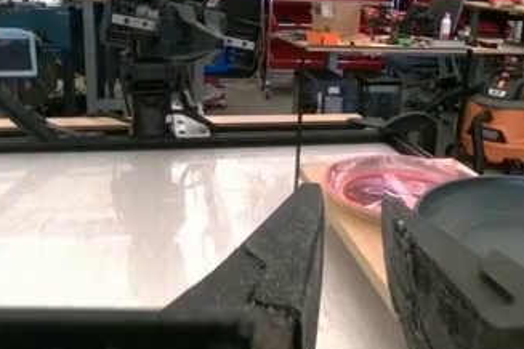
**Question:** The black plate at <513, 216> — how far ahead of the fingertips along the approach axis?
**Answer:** 22.3 cm

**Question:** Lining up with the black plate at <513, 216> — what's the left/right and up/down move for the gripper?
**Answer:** right by 14.5 cm, down by 14.3 cm

